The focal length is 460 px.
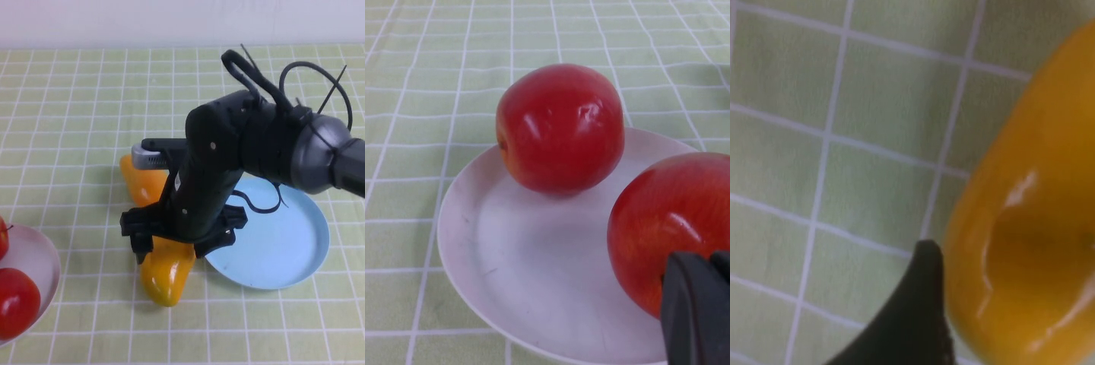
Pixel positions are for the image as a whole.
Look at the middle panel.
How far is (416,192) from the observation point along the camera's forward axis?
0.312m

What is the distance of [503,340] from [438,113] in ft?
0.716

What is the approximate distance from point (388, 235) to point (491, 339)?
3.89 inches

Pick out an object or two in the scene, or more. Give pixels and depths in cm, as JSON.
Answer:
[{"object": "white plate", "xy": [506, 266], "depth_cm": 26.3}]

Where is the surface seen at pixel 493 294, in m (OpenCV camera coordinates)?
(-0.029, 0.060, 0.248)

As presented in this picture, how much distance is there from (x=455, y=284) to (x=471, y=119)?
182 mm

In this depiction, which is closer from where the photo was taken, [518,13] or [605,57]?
[605,57]

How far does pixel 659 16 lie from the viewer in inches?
21.17

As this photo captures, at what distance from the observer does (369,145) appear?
35.1 cm

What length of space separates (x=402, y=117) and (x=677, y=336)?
0.328m

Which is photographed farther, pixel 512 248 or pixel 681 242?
pixel 512 248

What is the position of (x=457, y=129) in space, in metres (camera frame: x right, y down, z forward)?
(-0.072, -0.043, 0.369)

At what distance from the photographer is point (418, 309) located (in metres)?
0.243

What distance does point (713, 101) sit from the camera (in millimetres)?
402

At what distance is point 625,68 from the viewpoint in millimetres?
445

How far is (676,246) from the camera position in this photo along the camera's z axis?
0.186m

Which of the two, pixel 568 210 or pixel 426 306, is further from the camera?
pixel 568 210

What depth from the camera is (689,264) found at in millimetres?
104
